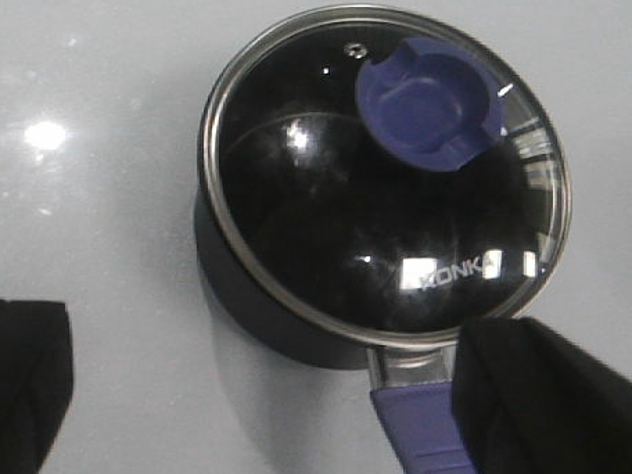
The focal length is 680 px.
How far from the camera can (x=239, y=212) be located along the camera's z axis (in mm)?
283

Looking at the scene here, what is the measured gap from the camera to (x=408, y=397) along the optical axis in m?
0.285

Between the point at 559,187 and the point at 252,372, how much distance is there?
0.176 m

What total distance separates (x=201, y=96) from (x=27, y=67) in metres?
0.103

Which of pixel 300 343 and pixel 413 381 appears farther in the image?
pixel 300 343

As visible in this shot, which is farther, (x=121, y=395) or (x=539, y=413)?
(x=121, y=395)

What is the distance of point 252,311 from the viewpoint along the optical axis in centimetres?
31.5

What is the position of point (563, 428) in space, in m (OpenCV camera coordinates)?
(0.030, 0.023, 0.087)

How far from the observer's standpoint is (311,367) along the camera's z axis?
0.362 m

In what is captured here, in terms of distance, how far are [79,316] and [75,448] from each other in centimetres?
6.3

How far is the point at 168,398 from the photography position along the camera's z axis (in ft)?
1.114

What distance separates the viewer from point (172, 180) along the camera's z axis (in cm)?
38.1

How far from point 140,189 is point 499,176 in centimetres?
19.1

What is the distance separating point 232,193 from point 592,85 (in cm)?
31.1

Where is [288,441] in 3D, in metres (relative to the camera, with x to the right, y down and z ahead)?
(-0.014, 0.102, 0.347)

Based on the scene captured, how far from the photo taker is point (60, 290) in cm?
34.4

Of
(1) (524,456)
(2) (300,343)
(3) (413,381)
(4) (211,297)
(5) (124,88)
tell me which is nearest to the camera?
(1) (524,456)

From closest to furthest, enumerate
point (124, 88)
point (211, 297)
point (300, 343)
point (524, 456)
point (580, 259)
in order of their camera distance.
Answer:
point (524, 456) → point (300, 343) → point (211, 297) → point (124, 88) → point (580, 259)

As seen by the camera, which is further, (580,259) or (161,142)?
(580,259)

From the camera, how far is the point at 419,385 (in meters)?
0.288

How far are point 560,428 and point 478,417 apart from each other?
0.014 metres

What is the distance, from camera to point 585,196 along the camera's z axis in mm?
445

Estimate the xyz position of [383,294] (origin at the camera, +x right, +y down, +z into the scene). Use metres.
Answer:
(0.027, 0.023, 0.279)
